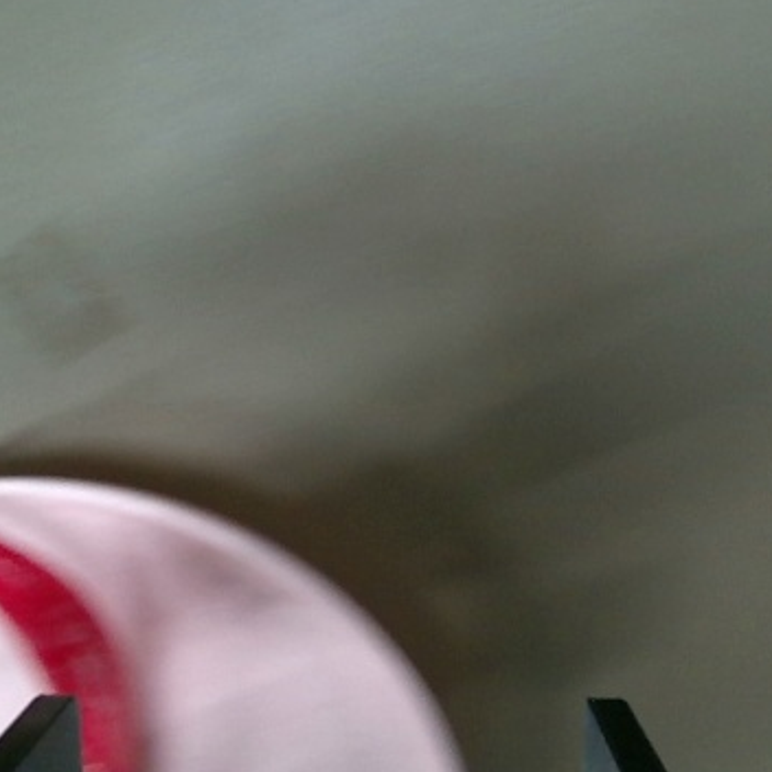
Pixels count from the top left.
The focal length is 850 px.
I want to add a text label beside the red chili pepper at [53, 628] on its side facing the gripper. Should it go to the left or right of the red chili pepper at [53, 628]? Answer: Right
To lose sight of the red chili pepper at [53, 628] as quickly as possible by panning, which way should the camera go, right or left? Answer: Right
